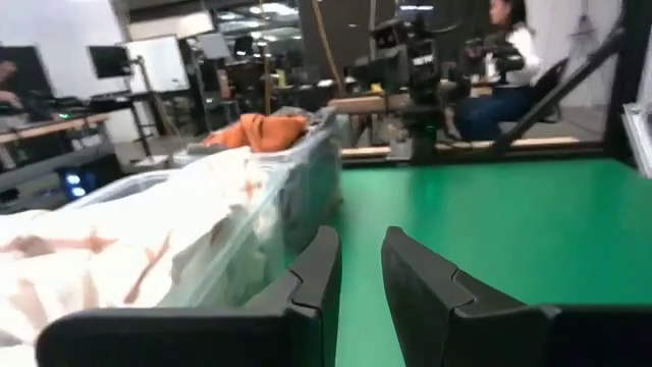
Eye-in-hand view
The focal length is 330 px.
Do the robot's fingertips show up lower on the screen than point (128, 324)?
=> no
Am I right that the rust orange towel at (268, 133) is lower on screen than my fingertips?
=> no
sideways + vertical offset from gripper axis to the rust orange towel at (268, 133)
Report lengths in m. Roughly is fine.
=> left by 0.10 m; down by 0.04 m
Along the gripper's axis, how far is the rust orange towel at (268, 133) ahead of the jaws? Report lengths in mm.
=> approx. 395 mm
